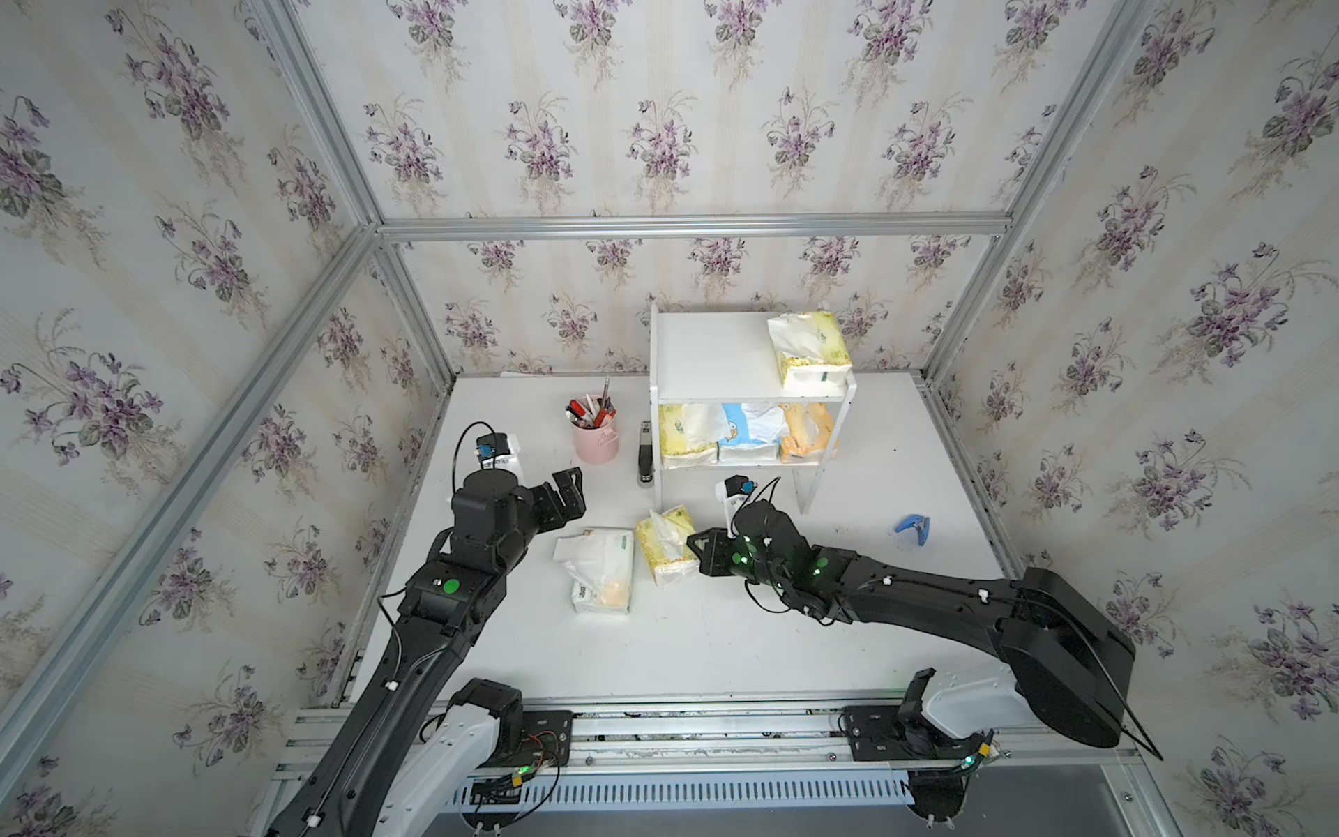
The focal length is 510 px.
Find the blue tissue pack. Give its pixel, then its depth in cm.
(740, 446), 83.7 cm
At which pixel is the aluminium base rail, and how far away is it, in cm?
(647, 755), 73.4 cm
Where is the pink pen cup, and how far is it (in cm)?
(595, 446), 100.9 cm
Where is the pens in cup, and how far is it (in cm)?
(588, 413), 102.3 cm
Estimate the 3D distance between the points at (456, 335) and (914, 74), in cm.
101.2
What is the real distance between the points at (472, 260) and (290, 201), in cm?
31.3
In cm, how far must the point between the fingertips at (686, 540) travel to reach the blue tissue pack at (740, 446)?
17.6
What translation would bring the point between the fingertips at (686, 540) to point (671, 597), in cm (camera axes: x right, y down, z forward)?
-2.4, 11.1, 5.4
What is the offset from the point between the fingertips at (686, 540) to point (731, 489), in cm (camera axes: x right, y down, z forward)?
6.5, -9.0, -6.4
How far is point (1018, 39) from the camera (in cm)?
77.3
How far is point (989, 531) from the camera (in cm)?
98.9
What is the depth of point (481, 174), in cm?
91.2
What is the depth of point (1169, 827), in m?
0.69
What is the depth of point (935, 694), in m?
0.63
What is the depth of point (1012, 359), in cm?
100.8
